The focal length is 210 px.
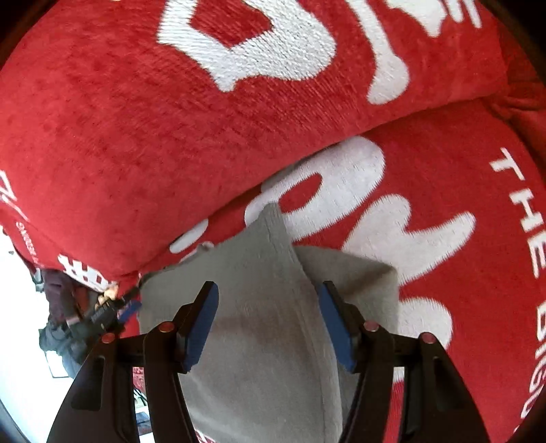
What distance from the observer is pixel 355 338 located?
68mm

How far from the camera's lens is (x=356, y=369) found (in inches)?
2.42

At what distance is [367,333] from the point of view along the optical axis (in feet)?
0.227

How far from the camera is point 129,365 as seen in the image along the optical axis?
6.1 cm

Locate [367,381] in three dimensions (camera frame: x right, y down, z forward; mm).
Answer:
(30, 46, 47)

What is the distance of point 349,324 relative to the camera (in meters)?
0.076

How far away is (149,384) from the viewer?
44 mm

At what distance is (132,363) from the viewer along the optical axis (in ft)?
0.201

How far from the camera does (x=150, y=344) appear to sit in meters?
0.062

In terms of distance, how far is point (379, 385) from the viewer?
4.4 centimetres
